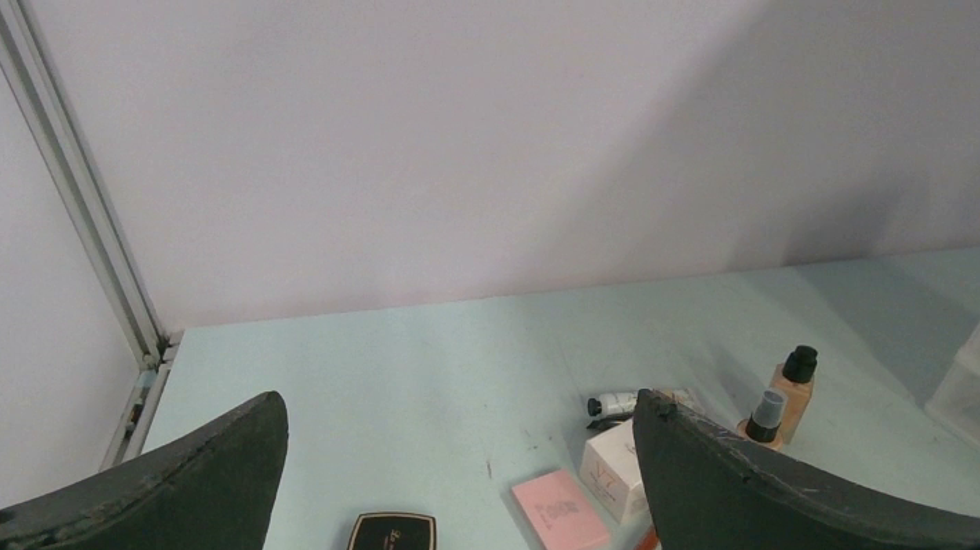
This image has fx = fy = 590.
<question>In a left-right mirrored copy of the photo, which side of the pink palette is the compact on, left or right? Format: JSON</question>
<answer>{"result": "right"}</answer>
<question>If the compact were nudged slightly to the left from the camera's view, would the compact and the pink palette end up further apart or closer together? Format: JSON</question>
<answer>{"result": "further apart"}</answer>
